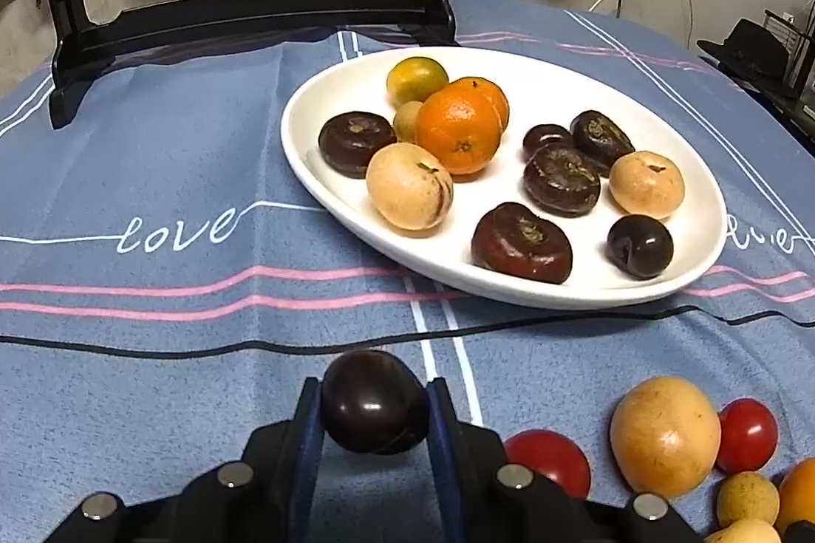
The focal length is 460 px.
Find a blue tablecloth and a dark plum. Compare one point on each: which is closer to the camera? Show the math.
Blue tablecloth: pixel (77, 382), depth ≈ 14.2 cm
Dark plum: pixel (373, 413), depth ≈ 10.2 cm
Compare the depths: 10.2 < 14.2
Closer to the camera: dark plum
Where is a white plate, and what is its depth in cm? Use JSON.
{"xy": [691, 278], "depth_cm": 15.2}
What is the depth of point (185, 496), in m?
0.070
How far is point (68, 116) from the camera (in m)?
0.296
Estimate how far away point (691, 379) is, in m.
0.160
